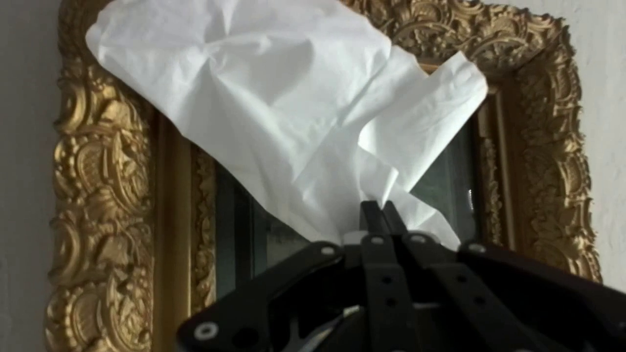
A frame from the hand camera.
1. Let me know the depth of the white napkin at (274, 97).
16 cm
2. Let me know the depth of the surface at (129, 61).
15 cm
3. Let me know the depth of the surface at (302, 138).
16 cm
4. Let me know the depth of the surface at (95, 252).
14 cm
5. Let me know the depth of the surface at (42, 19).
20 cm
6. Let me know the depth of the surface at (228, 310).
9 cm
